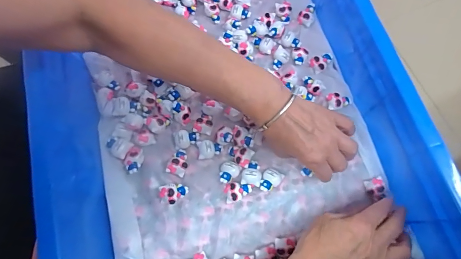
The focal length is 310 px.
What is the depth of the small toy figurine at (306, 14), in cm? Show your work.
Endpoints: (308, 4), (308, 27)
Actual size: about 3.7 cm
Size in the image = 27 - 4 = 23 px
Distance from the camera = focal length * actual size / size in the image = 310 * 3.7 / 23 = 49.9 cm
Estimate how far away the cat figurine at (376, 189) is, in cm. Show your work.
Endpoints: (372, 178), (379, 200)
Actual size: about 3.1 cm
Size in the image = sqrt((379 - 372)^2 + (200 - 178)^2) = 23 px
Distance from the camera = focal length * actual size / size in the image = 310 * 3.1 / 23 = 41.8 cm
